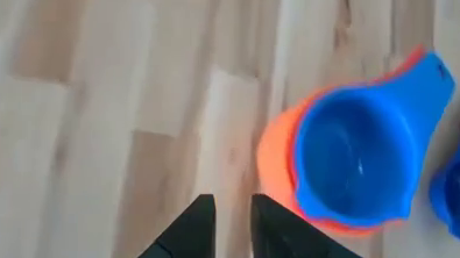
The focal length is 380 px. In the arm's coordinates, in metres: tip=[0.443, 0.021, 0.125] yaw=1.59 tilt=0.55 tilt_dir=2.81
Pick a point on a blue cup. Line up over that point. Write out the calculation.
Blue cup: at (356, 156)
Where the gripper would land: (175, 212)
Error right in the image ≈ 0.110 m
Error up in the image ≈ 0.034 m
Image right, in the arm's axes = (cos(yaw), sin(yaw)) = (cos(1.59), sin(1.59)) = (-0.019, 1.000)
Image up, in the arm's axes = (-sin(yaw), cos(yaw)) = (-1.000, -0.019)
Move = error right × image right + error up × image up = 0.110 × (-0.019, 1.000) + 0.034 × (-1.000, -0.019) = (-0.036, 0.109) m
Goal = tip + move = (0.443, 0.021) + (-0.036, 0.109) = (0.407, 0.130) m
Distance to move = √((-0.036)² + 0.109²) = 0.115 m
Lined up before moving (within 0.02 m)? 0.115 ≥ 0.02, so no
